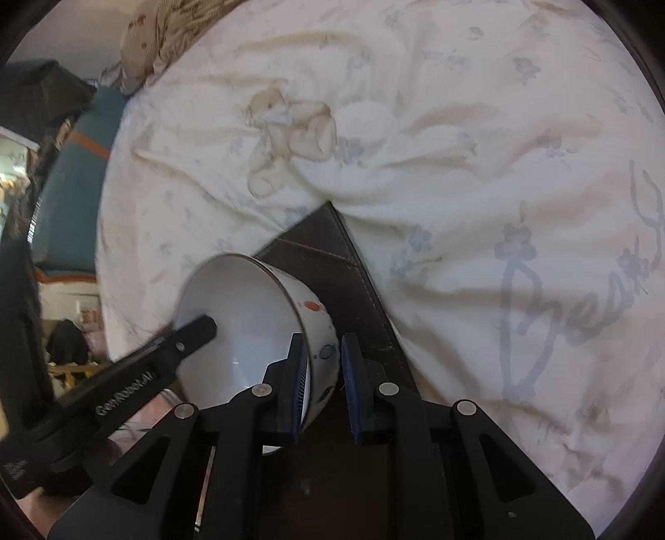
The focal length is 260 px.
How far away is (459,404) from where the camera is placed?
0.065m

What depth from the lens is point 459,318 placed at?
0.370ft

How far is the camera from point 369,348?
0.149m

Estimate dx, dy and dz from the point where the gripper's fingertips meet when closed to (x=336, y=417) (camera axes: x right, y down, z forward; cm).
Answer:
(0.8, 5.7, 2.4)

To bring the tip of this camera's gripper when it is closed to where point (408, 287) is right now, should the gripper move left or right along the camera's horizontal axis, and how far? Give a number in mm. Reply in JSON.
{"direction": "right", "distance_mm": 45}

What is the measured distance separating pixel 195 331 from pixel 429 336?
0.452 ft

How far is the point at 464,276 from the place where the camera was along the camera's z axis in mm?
112

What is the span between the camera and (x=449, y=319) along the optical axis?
0.116 meters

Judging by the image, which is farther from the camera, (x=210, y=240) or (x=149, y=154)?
(x=149, y=154)

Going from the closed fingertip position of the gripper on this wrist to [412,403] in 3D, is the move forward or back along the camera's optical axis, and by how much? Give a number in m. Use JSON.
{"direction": "back", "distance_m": 0.062}

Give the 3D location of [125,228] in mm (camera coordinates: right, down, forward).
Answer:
(-362, -89, 364)

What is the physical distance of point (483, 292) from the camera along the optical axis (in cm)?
10.6

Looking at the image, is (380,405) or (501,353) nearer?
(380,405)

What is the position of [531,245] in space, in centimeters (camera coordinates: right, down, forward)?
(10.1, -1.5, 9.2)

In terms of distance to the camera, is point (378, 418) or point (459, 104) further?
point (459, 104)

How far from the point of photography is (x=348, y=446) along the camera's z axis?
146 millimetres

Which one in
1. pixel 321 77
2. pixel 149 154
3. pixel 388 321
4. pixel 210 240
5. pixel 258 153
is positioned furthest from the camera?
pixel 149 154

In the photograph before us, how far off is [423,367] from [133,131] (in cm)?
80.0

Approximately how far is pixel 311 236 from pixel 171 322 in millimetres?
204

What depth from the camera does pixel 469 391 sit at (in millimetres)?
104

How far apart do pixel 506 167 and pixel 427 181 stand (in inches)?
1.87

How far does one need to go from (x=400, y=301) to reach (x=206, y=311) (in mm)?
124

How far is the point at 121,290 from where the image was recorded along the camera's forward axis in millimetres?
347

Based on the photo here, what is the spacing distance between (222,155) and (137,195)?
0.249 metres

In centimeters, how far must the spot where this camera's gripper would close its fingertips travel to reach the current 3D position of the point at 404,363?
4.9

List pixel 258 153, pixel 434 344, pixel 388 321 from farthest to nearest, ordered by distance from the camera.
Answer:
1. pixel 258 153
2. pixel 388 321
3. pixel 434 344

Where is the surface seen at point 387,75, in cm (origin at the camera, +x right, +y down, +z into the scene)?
(4.8, -14.7, 14.0)
